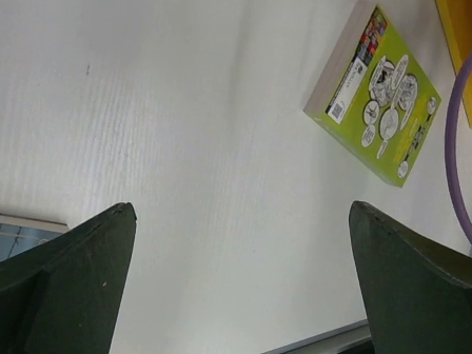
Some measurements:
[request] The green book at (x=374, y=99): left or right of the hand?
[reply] Right.
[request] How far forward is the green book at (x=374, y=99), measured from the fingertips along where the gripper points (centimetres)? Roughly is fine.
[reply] Approx. 26 centimetres.
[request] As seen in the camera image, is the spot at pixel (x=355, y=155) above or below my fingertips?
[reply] Above.
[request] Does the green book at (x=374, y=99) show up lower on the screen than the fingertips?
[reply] No.
